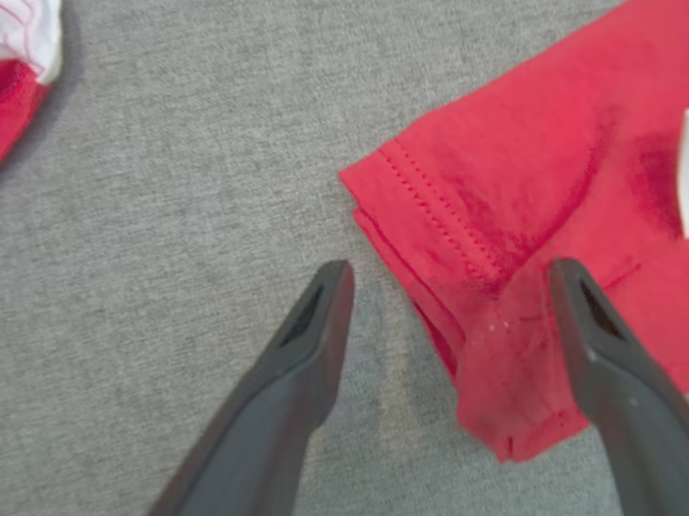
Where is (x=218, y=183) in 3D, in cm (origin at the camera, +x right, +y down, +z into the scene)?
(-3.2, -2.0, 14.2)

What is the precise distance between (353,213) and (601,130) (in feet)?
0.225

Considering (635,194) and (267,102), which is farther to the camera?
(267,102)

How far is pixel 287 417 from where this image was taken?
77mm

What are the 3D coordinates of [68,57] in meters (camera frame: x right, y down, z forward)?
(-0.074, -0.055, 0.150)

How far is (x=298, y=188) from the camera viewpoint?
13.9 cm

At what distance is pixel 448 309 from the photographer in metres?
0.126

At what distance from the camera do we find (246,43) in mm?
142

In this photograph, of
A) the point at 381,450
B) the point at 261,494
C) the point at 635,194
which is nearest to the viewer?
the point at 261,494

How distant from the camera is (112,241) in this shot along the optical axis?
0.147 meters

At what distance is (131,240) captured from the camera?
146mm

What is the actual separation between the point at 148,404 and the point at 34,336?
3.4cm

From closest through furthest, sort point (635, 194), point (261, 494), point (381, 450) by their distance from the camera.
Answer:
point (261, 494), point (635, 194), point (381, 450)

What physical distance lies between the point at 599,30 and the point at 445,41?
0.043 metres

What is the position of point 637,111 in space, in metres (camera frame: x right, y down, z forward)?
(0.076, -0.038, 0.117)

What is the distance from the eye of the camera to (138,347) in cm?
14.6

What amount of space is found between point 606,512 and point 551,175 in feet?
0.307

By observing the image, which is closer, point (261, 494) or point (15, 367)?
point (261, 494)

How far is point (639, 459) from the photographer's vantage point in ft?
0.198

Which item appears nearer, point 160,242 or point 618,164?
point 618,164

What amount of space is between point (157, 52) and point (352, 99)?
5.4cm

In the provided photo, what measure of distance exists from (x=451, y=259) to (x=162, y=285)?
0.245 ft

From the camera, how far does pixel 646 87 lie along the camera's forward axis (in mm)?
117
